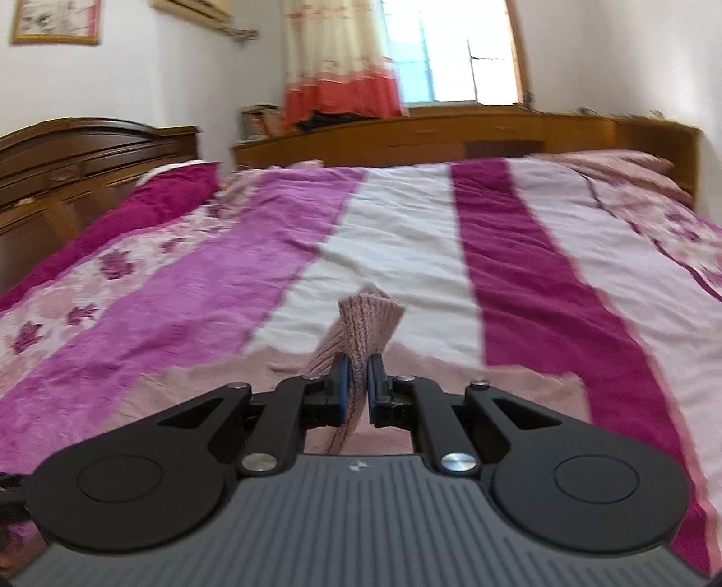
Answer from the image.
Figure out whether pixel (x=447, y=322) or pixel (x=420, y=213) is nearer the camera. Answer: Pixel (x=447, y=322).
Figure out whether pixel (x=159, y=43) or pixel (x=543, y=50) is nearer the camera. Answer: Pixel (x=159, y=43).
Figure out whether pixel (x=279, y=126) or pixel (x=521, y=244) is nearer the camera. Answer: Pixel (x=521, y=244).
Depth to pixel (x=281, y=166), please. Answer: Approx. 2.36 m.
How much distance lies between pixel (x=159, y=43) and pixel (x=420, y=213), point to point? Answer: Approx. 2.01 m.
